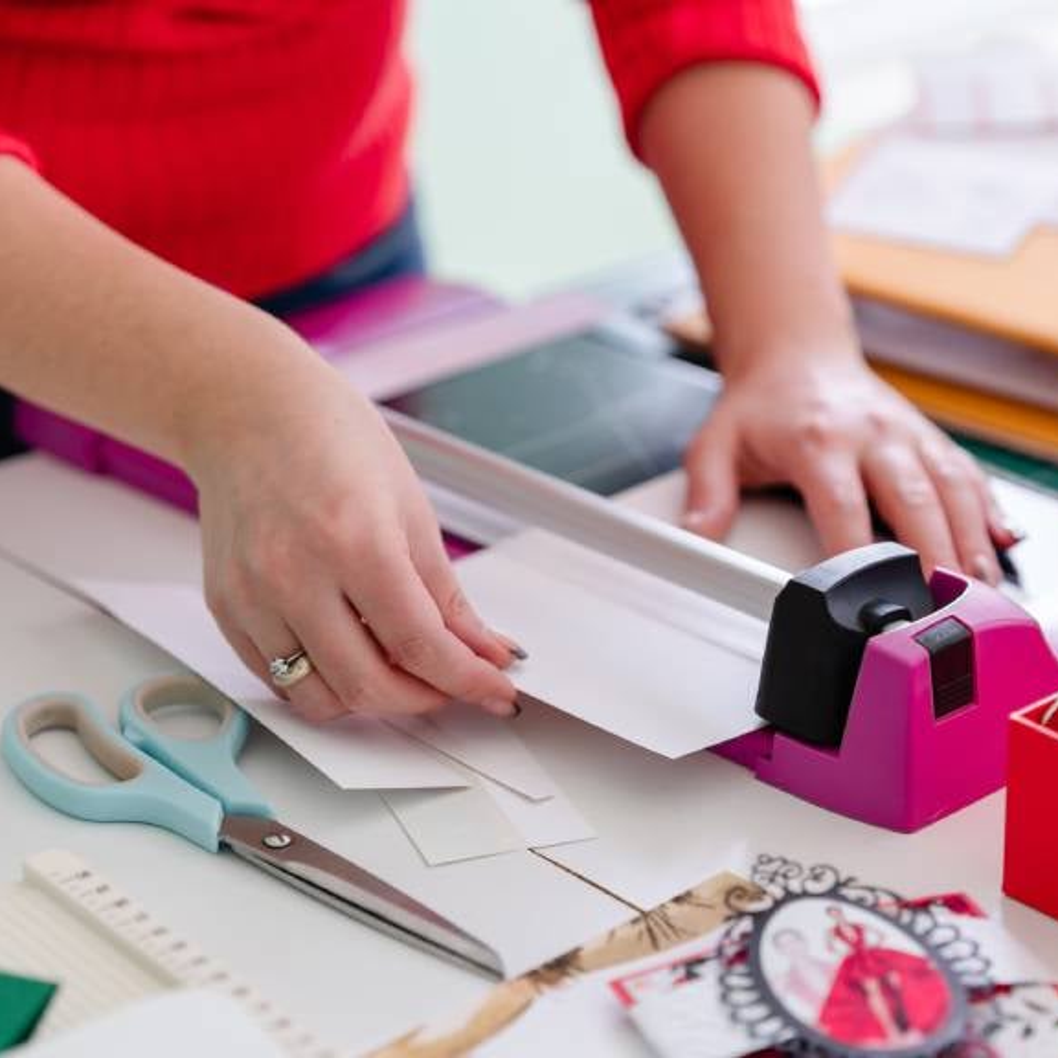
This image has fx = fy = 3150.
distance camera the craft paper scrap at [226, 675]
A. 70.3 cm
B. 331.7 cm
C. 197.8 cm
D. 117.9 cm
D
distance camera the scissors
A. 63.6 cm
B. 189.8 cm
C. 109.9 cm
C
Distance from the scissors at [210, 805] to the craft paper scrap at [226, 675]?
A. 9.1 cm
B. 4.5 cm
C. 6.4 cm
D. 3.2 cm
A
